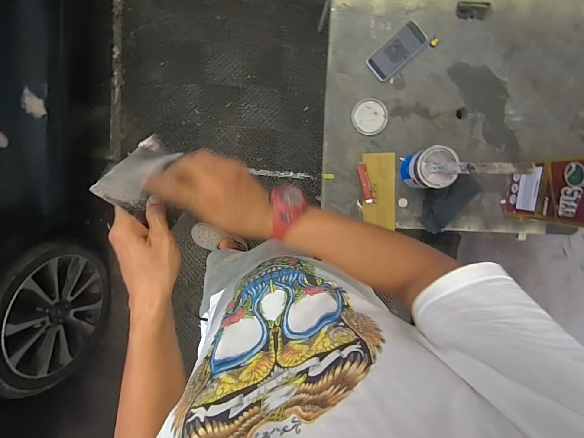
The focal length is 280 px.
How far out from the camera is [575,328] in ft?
2.942

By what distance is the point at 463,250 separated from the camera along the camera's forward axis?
58.52 inches

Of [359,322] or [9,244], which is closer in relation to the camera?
[359,322]

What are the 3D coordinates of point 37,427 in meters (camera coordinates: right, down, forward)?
(-1.048, 0.857, 1.167)

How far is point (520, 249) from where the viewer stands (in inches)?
43.74

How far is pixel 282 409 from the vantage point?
23.2cm

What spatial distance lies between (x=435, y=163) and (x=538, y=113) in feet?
1.170

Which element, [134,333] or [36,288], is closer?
[134,333]

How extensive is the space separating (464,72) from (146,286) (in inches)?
37.37

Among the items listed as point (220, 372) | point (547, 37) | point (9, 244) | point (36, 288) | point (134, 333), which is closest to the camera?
point (220, 372)

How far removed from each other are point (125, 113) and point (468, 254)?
75.18 inches

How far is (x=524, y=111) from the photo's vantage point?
2.660 ft

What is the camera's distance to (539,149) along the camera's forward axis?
0.826m

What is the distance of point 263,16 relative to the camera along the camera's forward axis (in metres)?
1.413

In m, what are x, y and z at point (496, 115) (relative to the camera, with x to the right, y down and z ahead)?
(0.589, -0.298, 0.818)

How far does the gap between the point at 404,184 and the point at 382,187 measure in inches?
2.52

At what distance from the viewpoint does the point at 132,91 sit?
145.3cm

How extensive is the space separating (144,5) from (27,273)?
1.333 m

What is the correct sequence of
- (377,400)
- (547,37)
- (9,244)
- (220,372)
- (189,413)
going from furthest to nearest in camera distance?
(9,244)
(547,37)
(220,372)
(189,413)
(377,400)

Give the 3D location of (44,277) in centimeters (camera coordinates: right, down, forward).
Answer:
(-100.7, 23.9, 115.4)

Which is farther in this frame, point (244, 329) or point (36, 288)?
point (36, 288)

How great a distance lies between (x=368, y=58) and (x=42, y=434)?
1889mm

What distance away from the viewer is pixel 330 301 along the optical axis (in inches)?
13.65
